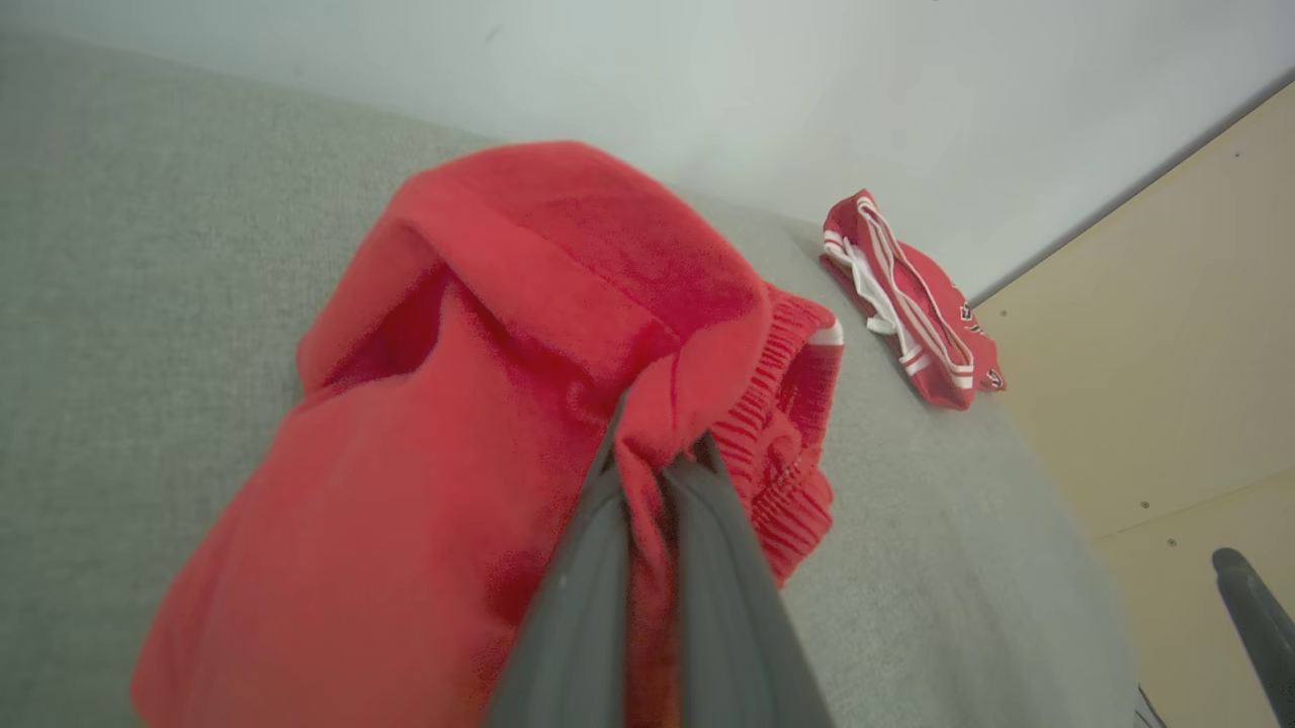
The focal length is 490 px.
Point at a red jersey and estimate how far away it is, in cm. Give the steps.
Pixel: (911, 303)
Edge pixels: (834, 207), (977, 391)
Apparent size = √((977 − 834)² + (391 − 207)²) = 233 px
True size ≈ 18.4 cm
Distance = focal length × true size ÷ apparent size = 490 × 18.4 ÷ 233 = 38.7 cm
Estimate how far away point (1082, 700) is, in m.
0.278
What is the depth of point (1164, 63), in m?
0.667
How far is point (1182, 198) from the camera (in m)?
0.854
